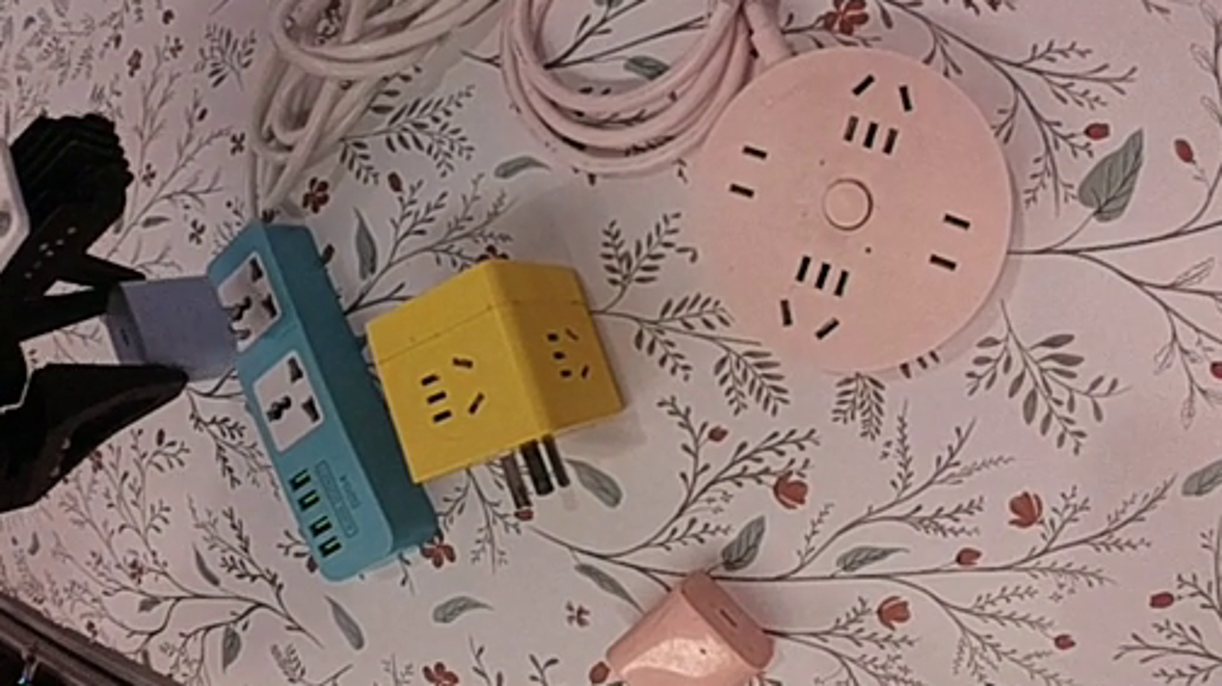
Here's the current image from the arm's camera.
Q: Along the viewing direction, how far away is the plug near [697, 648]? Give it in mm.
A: 263 mm.
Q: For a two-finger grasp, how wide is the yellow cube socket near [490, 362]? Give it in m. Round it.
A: 0.08 m.
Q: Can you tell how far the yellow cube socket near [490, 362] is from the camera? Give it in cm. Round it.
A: 26 cm.
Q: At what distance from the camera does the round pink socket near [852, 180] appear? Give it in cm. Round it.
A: 24 cm.
